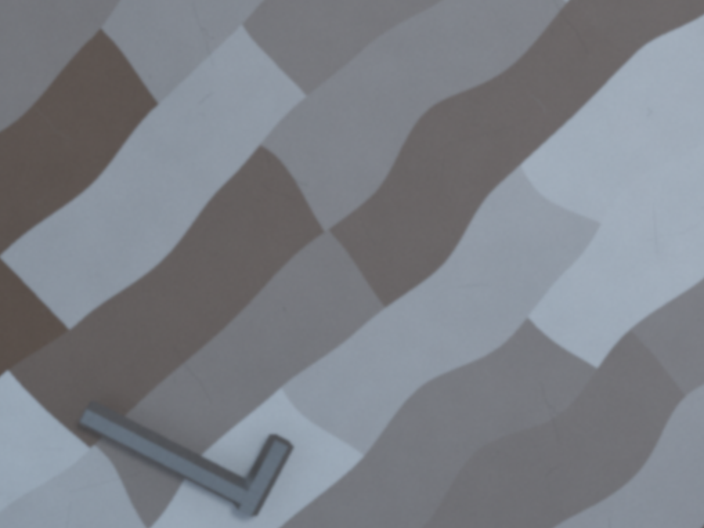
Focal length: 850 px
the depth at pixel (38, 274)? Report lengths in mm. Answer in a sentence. The distance between the lens and pixel (38, 274) is 251 millimetres.
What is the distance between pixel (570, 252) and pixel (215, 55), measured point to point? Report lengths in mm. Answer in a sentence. Pixel (570, 252) and pixel (215, 55) are 122 millimetres apart.
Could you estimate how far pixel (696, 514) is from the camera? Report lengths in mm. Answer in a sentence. Pixel (696, 514) appears at a camera distance of 266 millimetres.
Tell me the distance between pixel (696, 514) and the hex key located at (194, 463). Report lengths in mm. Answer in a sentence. The straight-line distance between pixel (696, 514) and the hex key located at (194, 463) is 155 millimetres.
